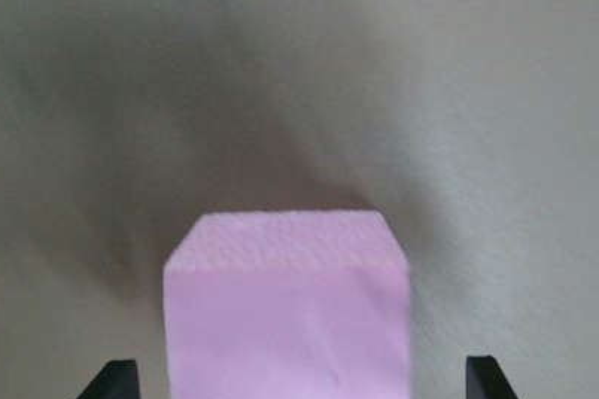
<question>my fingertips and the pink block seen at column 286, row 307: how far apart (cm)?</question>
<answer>Distance is 3.6 cm.</answer>
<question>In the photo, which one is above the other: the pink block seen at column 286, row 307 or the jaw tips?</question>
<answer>In the photo, the pink block seen at column 286, row 307 is above the jaw tips.</answer>
